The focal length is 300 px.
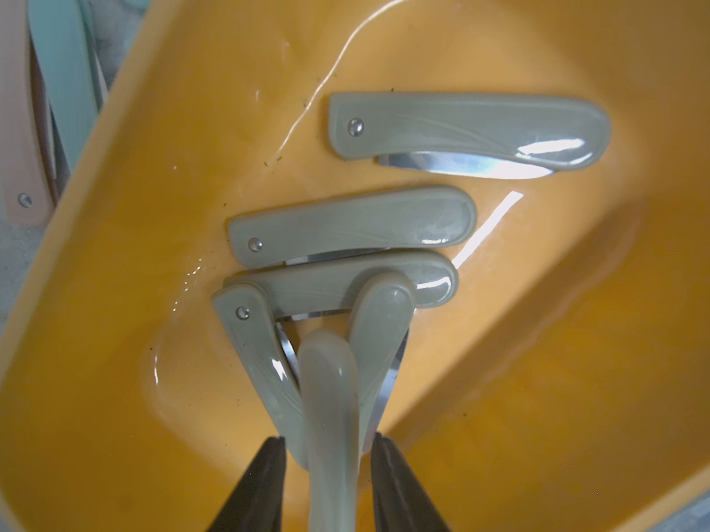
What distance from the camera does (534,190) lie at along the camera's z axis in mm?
117

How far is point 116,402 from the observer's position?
4.48 inches

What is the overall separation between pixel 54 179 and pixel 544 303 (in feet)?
0.690

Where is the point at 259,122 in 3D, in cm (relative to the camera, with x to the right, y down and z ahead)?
(-3.4, -4.8, 10.5)

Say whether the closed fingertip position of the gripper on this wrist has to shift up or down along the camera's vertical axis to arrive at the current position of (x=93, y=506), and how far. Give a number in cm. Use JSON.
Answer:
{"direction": "down", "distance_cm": 2.2}

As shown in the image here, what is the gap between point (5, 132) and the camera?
0.370 ft

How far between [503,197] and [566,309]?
0.155ft

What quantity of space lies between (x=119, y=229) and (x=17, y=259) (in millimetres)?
102

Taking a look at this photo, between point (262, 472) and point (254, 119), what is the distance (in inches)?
4.02

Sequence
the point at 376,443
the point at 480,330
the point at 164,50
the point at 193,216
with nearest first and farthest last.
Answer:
the point at 164,50, the point at 376,443, the point at 193,216, the point at 480,330

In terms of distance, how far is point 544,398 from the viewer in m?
0.111

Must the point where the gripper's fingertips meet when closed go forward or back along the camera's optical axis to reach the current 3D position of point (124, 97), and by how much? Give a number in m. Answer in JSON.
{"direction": "back", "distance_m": 0.029}

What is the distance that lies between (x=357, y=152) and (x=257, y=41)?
0.142ft

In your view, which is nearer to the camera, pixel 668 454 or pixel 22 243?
pixel 668 454

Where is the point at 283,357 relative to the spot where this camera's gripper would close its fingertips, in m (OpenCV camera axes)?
(-0.022, -0.018, 0.028)

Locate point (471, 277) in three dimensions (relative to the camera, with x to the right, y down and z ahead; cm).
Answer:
(4.7, 0.5, 12.5)

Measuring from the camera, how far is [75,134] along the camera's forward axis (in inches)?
4.36

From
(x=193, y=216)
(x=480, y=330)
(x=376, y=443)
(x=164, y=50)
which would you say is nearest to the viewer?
(x=164, y=50)

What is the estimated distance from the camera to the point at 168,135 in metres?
0.079

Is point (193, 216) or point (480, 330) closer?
point (193, 216)

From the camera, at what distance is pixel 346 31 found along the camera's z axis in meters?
0.107

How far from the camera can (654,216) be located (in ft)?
0.367

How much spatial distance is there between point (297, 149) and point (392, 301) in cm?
6.5

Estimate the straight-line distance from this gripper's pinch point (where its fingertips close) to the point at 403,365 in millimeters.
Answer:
52

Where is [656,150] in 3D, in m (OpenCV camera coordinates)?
(0.096, -0.034, 0.106)

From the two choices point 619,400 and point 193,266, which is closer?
point 619,400

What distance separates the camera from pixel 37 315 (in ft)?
0.245
